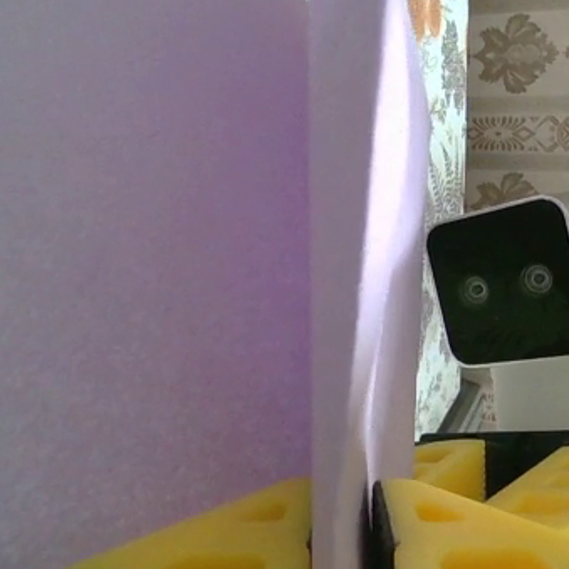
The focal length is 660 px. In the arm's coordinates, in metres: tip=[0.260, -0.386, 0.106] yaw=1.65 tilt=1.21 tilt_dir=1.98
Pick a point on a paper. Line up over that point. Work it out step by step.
Paper: at (54, 358)
Going straight down, the gripper lands at: (6, 439)
Offset right in the image ~ 0.012 m
Offset up in the image ~ 0.012 m
Image right, in the arm's axes = (cos(yaw), sin(yaw)) = (cos(1.65), sin(1.65)) = (-0.079, 0.997)
Image up, in the arm's axes = (-sin(yaw), cos(yaw)) = (-0.997, -0.079)
Move = offset right * image right + offset up * image up = 0.012 * (-0.079, 0.997) + 0.012 * (-0.997, -0.079) = (-0.013, 0.011) m
Goal = tip + move = (0.260, -0.386) + (-0.013, 0.011) = (0.247, -0.375) m
Length of the move = sqrt((-0.013)**2 + 0.011**2) = 0.017 m
Lined up already (within 0.02 m)? 0.017 < 0.02, so yes
